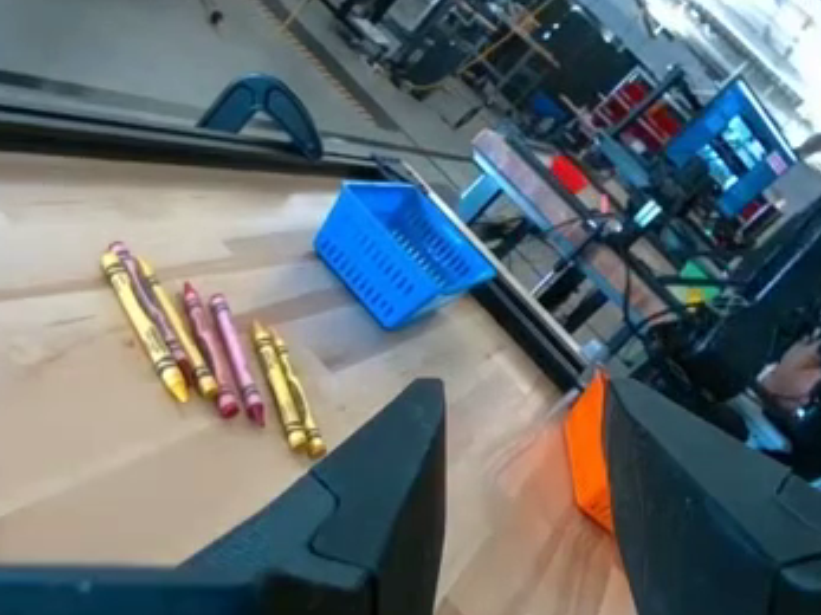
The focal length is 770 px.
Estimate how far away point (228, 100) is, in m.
0.666
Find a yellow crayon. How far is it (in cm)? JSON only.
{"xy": [114, 268], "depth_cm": 37.9}
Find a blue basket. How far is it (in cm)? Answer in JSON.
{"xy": [393, 247], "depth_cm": 54.7}
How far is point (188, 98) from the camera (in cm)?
290.8
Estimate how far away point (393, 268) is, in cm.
55.3
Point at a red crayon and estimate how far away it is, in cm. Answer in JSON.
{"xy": [209, 341], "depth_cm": 38.9}
